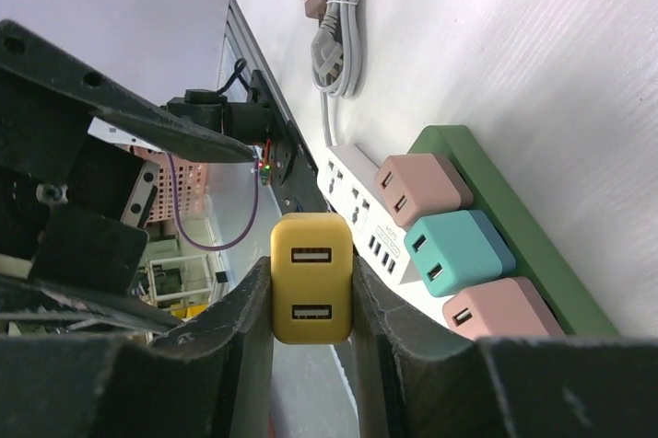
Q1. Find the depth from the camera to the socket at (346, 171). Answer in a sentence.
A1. The depth is 362 mm.

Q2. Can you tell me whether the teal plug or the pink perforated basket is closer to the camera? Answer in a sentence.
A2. The teal plug is closest.

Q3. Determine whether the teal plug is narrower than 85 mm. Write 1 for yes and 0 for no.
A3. 1

